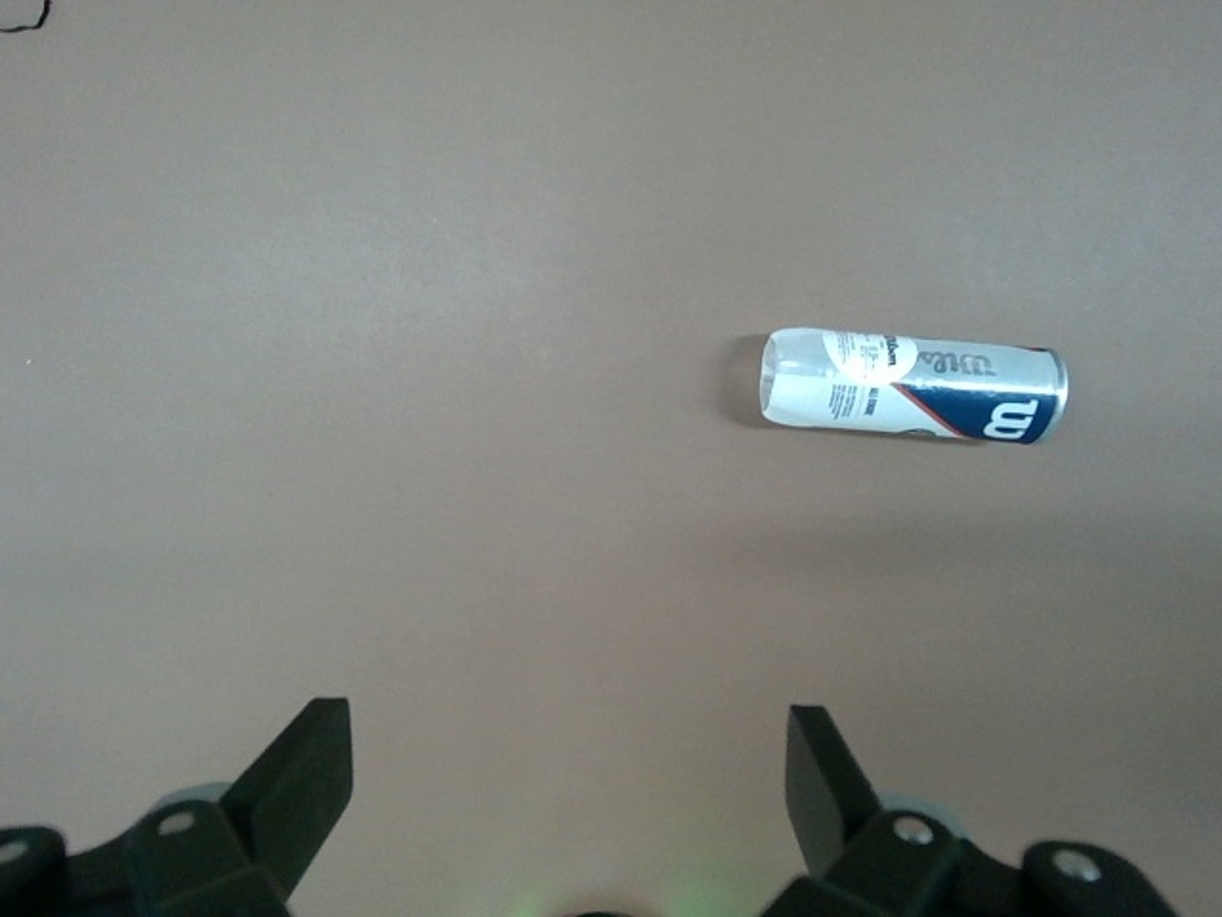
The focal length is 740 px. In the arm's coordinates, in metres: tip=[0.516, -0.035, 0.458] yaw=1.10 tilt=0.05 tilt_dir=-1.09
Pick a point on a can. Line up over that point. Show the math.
Can: at (837, 381)
Spot straight below the gripper: (621, 468)
Offset right in the picture ≈ 0.159 m
Offset up in the picture ≈ 0.072 m
Picture right, in the arm's axes = (cos(yaw), sin(yaw)) = (cos(1.10), sin(1.10)) = (0.454, 0.891)
Picture up, in the arm's axes = (-sin(yaw), cos(yaw)) = (-0.891, 0.454)
Move = offset right × picture right + offset up × picture up = 0.159 × (0.454, 0.891) + 0.072 × (-0.891, 0.454) = (0.008, 0.174) m
Goal = tip + move = (0.516, -0.035) + (0.008, 0.174) = (0.524, 0.139) m
Length of the move = √(0.008² + 0.174²) = 0.174 m
Lined up already (within 0.02 m)? 0.174 ≥ 0.02, so no
